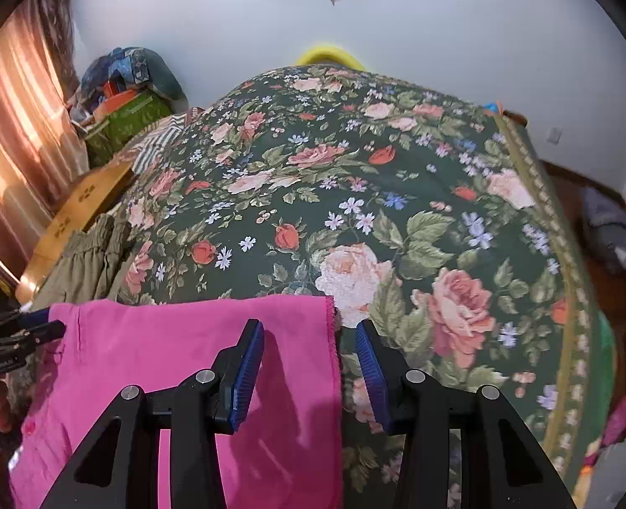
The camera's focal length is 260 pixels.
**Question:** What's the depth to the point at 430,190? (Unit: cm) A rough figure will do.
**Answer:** I'd say 18 centimeters.

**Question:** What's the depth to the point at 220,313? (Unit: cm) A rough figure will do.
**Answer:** I'd say 14 centimeters.

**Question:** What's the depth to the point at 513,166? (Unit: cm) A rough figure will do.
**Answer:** I'd say 20 centimeters.

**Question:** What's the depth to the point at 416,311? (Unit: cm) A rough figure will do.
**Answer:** I'd say 14 centimeters.

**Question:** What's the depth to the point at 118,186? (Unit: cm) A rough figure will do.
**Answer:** I'd say 55 centimeters.

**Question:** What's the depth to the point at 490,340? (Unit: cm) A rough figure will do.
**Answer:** I'd say 12 centimeters.

